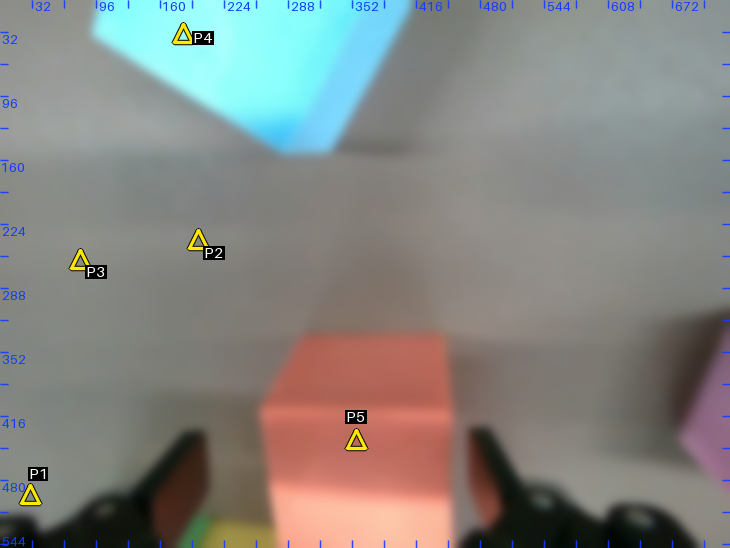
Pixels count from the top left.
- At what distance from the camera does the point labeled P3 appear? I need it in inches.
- Somewhere near 8.0 inches.
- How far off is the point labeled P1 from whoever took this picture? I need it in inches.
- Roughly 9.8 inches from the viewpoint.
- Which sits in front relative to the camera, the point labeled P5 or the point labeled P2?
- The closer one is the point labeled P5.
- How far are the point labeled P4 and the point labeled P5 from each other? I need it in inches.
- Just about 4.9 inches.
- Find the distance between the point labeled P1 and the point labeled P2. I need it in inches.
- 7.6 inches
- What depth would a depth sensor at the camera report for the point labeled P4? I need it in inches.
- Close to 4.4 inches.
